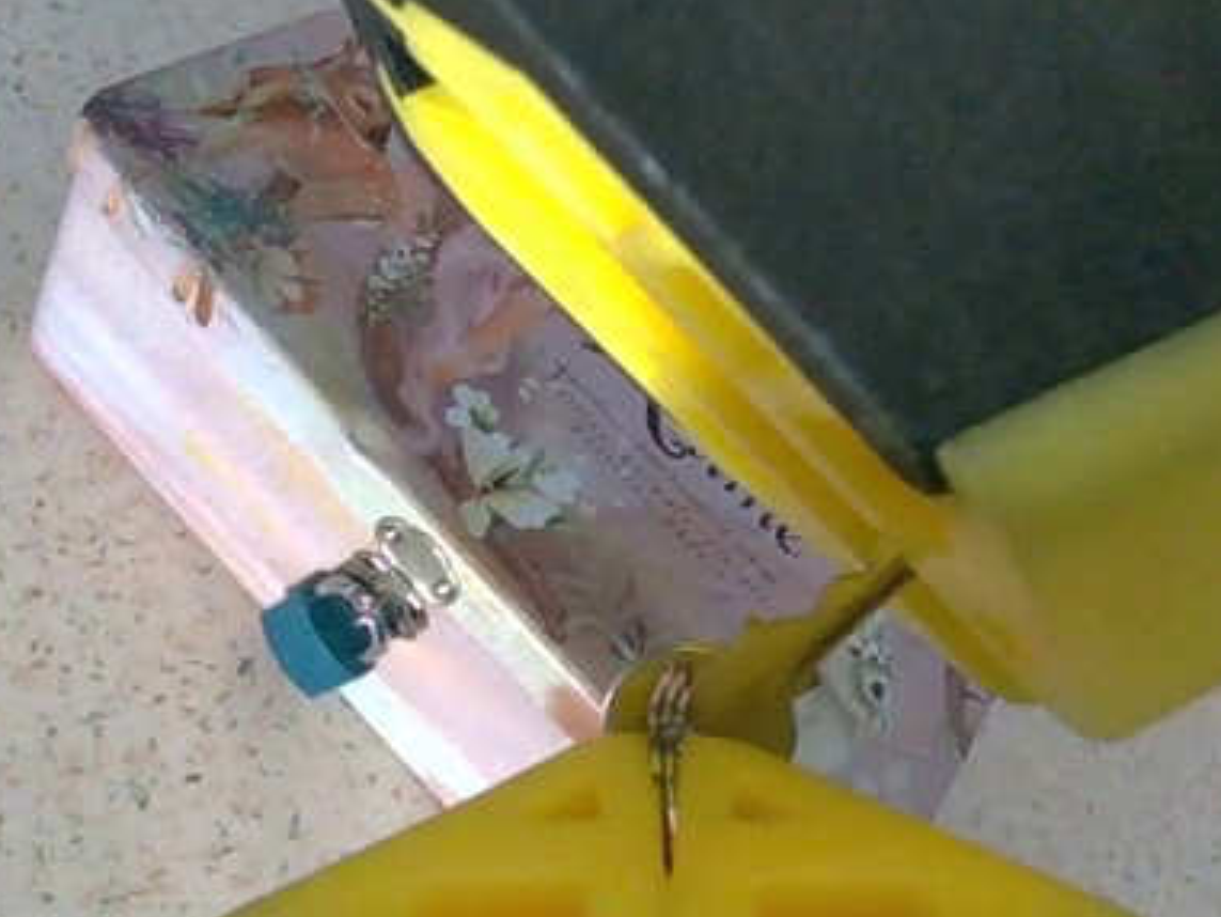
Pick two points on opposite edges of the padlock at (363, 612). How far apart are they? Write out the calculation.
True span ~ 2.1 cm
Endpoints: (331, 569), (389, 646)
Span in the image = sqrt((389 - 331)**2 + (646 - 569)**2) = 96 px
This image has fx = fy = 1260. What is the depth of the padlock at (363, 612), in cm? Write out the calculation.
Distance from the camera = focal length * true span / span in the image = 1260 * 2.1 / 96 = 27.6 cm
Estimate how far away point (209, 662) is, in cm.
30.4
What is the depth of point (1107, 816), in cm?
43.3
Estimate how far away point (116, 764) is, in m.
0.280
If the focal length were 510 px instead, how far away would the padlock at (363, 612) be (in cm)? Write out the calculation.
Distance from the camera = focal length * true span / span in the image = 510 * 2.1 / 96 = 11.2 cm
